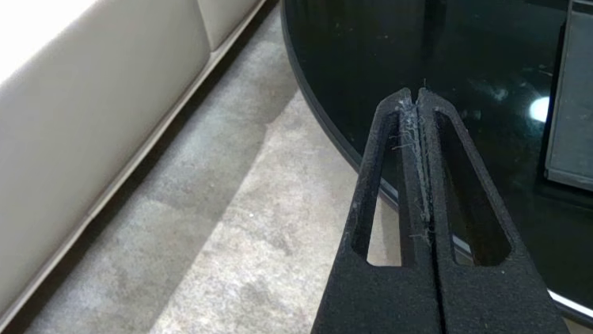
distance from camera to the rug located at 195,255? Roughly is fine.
93 cm.
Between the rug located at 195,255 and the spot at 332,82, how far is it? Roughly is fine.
52 cm.
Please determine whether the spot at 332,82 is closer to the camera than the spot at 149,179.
Yes.
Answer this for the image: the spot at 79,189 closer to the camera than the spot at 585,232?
No.
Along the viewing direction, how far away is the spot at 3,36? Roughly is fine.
68 cm.
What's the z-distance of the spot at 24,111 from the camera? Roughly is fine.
68 cm.
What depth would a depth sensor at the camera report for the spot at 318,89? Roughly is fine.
51 cm.
